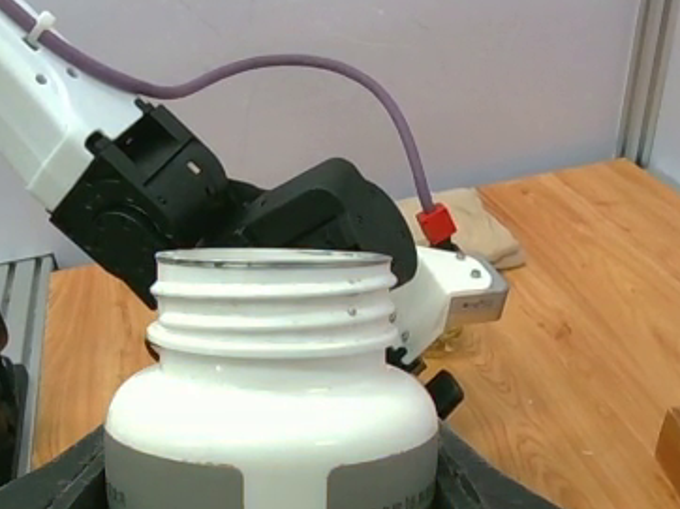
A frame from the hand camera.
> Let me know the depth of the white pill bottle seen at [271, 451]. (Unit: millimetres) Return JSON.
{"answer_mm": 88}
